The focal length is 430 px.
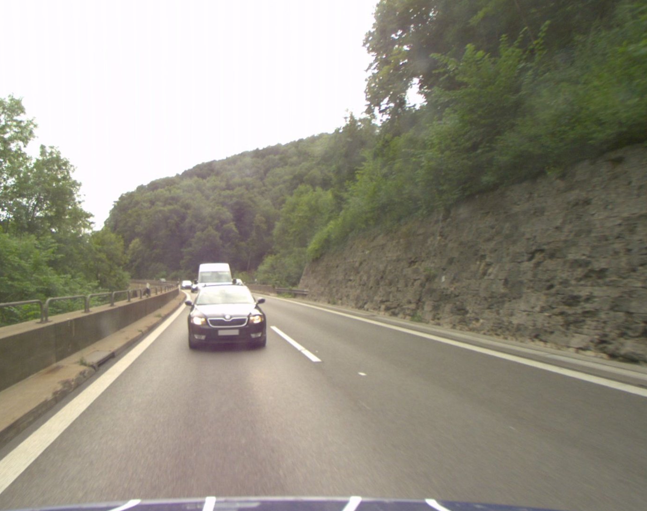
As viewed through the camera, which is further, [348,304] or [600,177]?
[348,304]

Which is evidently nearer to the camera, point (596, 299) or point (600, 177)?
point (596, 299)

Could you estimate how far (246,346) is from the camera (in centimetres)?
1019

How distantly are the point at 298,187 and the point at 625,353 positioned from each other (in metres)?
64.7

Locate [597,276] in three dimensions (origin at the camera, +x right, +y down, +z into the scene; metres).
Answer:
(4.80, 0.44, 9.52)

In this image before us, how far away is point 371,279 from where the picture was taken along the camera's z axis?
66.7ft

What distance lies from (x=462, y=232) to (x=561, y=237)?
13.1 feet

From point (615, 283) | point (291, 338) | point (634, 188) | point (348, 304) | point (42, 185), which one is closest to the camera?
point (615, 283)

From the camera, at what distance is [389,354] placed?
31.3 ft

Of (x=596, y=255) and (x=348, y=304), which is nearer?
(x=596, y=255)

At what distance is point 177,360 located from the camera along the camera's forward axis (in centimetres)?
849

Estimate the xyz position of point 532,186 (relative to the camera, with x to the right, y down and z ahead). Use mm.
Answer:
(4853, -1643, 12464)

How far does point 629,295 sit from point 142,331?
439 inches

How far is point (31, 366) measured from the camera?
5.43 m

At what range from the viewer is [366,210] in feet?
77.4

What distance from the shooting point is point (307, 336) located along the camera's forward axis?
12.0m

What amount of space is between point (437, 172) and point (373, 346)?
833 cm

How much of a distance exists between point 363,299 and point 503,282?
891 centimetres

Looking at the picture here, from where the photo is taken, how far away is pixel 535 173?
484 inches

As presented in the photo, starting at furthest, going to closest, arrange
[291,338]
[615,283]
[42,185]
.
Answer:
[42,185], [291,338], [615,283]

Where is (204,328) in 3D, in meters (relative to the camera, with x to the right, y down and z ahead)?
(-2.91, 1.76, 10.01)

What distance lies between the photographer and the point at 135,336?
1112 centimetres

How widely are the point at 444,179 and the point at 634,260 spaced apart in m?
8.24
